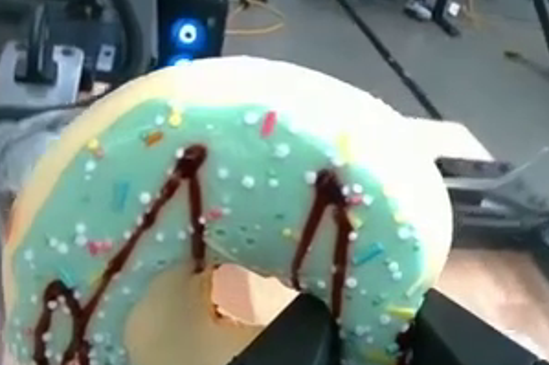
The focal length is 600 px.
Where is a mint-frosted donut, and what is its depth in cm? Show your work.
Position in the image: (241, 164)
Opposite edges: (15, 206), (415, 309)
Apparent size = √((415 - 15)² + (309 - 206)²) = 413 px
Real size ≈ 6.5 cm
Distance from the camera = focal length × real size / apparent size = 600 × 6.5 / 413 = 9.4 cm
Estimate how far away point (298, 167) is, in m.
0.087
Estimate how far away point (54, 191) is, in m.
0.090
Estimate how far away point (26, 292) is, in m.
0.096
